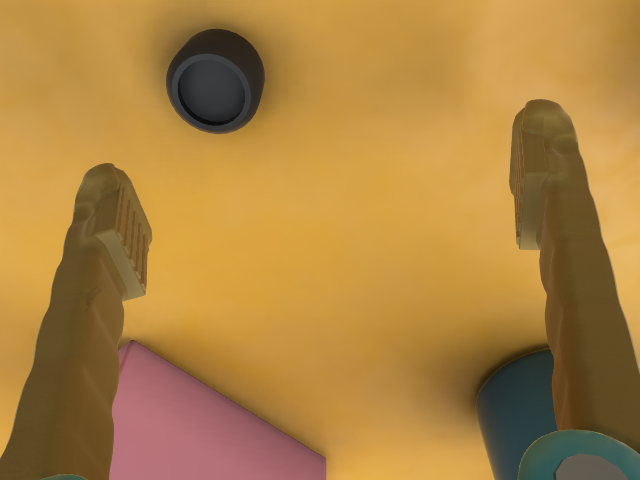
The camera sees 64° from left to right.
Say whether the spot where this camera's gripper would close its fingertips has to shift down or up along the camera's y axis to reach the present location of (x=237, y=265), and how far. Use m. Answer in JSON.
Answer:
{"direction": "down", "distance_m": 0.035}

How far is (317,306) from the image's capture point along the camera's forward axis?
271mm

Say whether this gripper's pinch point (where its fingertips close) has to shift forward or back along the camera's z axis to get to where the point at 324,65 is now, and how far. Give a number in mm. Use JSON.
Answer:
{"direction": "forward", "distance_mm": 23}

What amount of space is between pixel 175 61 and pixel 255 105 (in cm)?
3.1

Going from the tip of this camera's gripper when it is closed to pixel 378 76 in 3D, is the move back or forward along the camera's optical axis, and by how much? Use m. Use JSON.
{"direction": "forward", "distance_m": 0.025}

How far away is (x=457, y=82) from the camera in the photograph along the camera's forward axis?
7.95 inches

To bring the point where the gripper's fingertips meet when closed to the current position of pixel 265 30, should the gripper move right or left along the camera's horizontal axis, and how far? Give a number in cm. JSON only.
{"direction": "left", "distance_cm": 2.0}

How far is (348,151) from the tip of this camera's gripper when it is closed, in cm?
4.8

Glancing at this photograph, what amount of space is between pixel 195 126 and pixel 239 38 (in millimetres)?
36

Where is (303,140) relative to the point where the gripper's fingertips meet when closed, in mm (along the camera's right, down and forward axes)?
(-7, -20, 41)

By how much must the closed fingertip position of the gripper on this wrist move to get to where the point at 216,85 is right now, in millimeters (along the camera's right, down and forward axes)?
(-37, -33, 9)

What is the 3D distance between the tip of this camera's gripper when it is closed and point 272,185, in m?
0.057

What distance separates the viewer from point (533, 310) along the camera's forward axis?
27.2cm

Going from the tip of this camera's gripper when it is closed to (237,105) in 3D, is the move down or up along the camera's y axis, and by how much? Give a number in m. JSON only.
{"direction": "up", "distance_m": 0.027}

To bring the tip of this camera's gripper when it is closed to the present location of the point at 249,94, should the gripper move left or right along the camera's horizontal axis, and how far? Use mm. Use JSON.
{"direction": "left", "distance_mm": 25}

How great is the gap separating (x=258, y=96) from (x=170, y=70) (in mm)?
32

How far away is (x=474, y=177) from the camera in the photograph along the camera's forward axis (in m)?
0.226

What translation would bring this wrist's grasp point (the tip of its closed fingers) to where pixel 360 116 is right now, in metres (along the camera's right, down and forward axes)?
(0.017, -0.028, 0.035)

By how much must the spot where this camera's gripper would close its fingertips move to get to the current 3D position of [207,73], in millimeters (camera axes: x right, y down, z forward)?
(-40, -37, 7)

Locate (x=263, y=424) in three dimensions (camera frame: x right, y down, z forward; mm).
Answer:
(-36, 116, 323)
